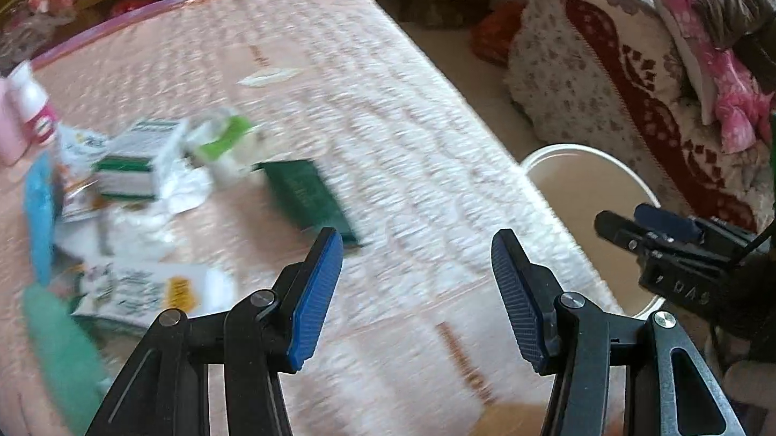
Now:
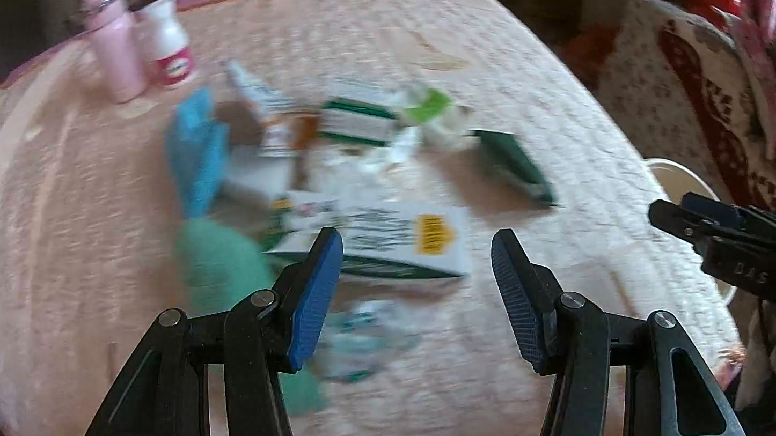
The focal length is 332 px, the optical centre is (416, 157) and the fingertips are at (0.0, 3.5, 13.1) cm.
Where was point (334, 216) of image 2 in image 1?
[109, 279]
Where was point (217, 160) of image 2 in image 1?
[46, 226]
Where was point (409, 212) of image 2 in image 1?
[162, 273]
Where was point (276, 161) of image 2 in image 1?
[83, 223]
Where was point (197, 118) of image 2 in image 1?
[38, 183]
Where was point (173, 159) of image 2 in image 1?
[27, 225]
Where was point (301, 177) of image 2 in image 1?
[104, 237]
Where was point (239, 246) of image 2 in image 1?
[53, 310]
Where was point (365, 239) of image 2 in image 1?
[128, 304]
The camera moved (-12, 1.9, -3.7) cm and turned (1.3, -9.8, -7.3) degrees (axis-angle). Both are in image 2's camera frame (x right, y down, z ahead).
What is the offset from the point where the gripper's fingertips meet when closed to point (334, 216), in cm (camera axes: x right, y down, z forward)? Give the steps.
Same point in image 1: (109, 279)
Lens distortion: too large to triangulate
Estimated depth: about 18.8 cm
Right of the camera: about -4.8 cm
Down from the camera: about 3.5 cm
Offset = (right, down, depth) - fingertips = (-4.8, 3.5, 18.8) - (0.0, 3.5, 13.1) = (-4.8, 0.0, 5.7) cm
Would closing now pinch that exact spot? no
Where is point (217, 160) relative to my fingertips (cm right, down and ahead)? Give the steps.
Same point in image 1: (46, 226)
Lens distortion: too large to triangulate
Estimated depth: about 19.5 cm
Right of the camera: about -13.5 cm
Down from the camera: about 0.2 cm
Offset = (right, down, depth) - fingertips = (-13.5, 0.2, 19.5) - (0.0, 3.5, 13.1) = (-13.5, -3.3, 6.4) cm
Would closing now pinch that exact spot? no
